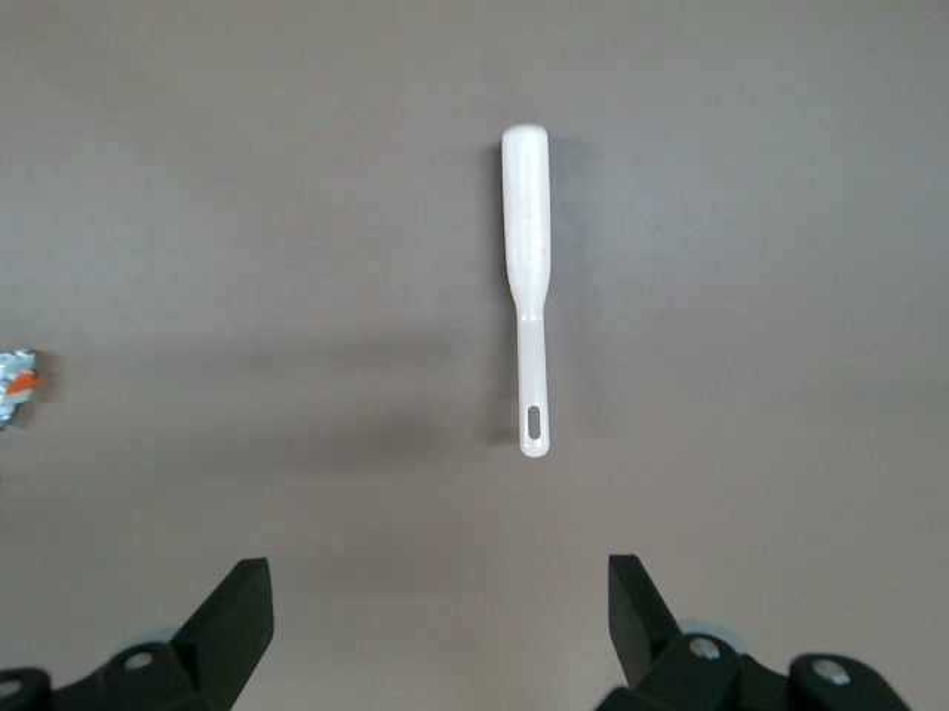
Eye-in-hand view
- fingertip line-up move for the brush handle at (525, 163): Right: 5.3 centimetres, up: 18.4 centimetres.
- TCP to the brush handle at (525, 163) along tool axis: 33.6 centimetres.
